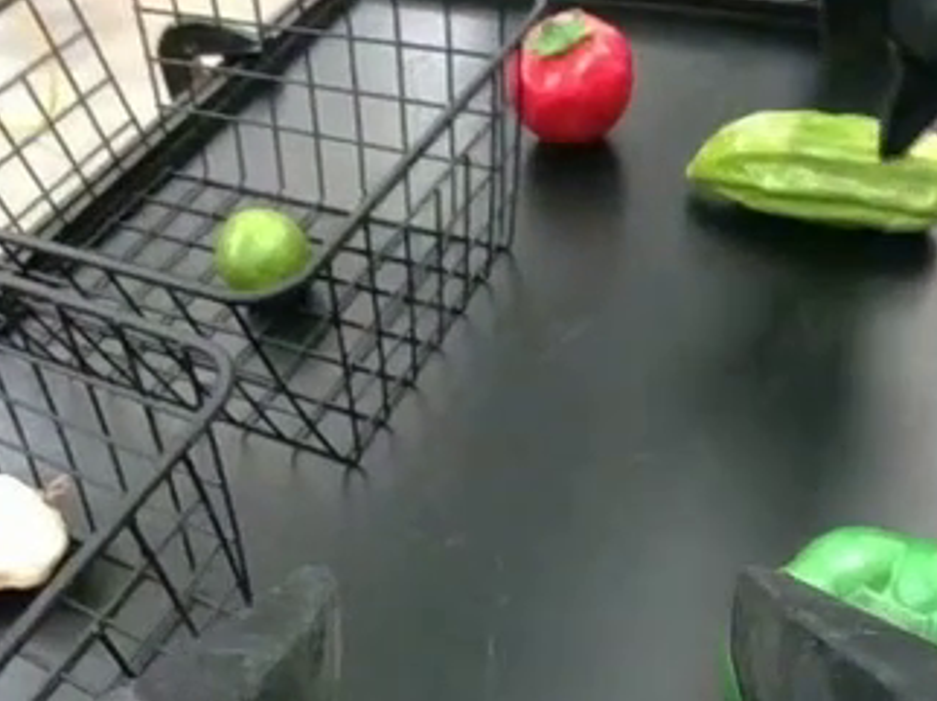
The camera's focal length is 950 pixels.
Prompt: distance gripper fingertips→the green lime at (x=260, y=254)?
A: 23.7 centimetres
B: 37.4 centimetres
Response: B

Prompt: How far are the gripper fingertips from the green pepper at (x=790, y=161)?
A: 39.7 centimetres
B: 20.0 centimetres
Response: A

